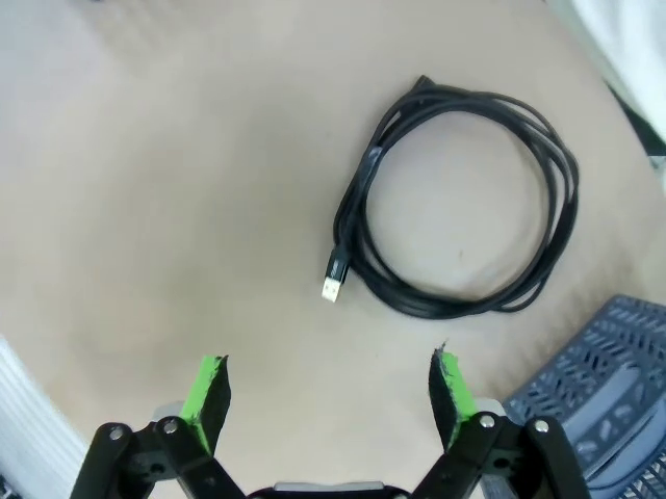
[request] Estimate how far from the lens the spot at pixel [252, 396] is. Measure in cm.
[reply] Close to 28.4 cm.
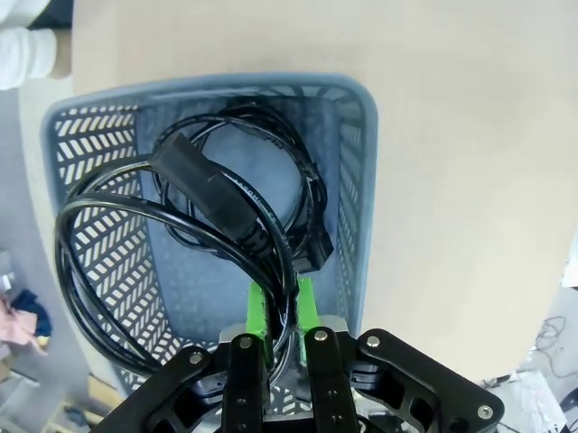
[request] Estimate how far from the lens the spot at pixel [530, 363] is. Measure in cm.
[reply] Close to 144.2 cm.
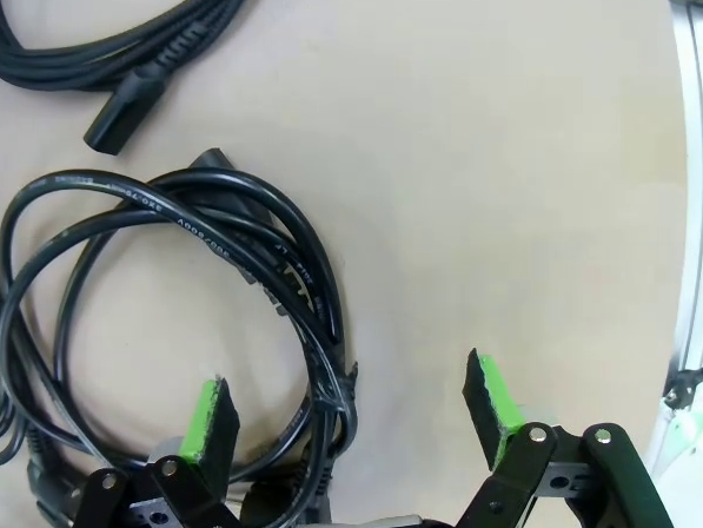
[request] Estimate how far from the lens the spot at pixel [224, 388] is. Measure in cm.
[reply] Close to 13.4 cm.
